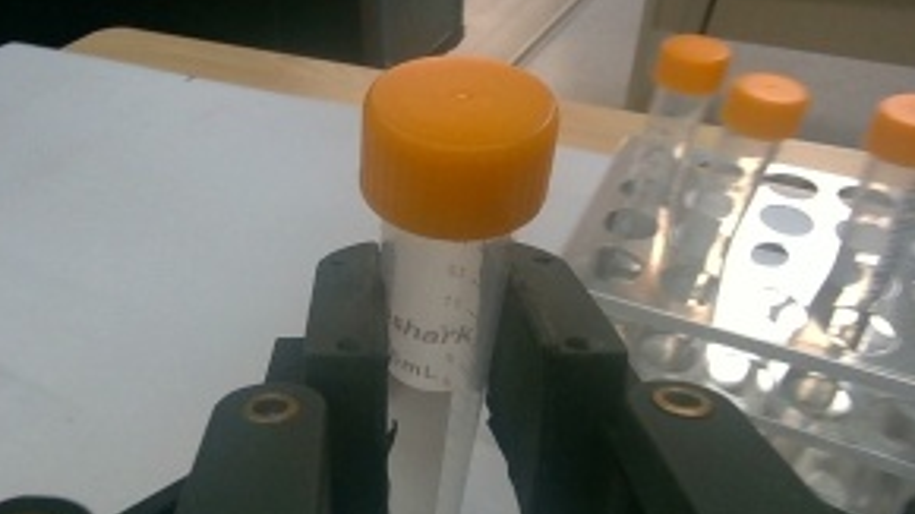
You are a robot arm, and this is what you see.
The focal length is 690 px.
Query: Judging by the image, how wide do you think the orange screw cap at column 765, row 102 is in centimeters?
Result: I'd say 2.0 centimetres.
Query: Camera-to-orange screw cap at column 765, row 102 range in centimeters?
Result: Depth: 18.2 centimetres.
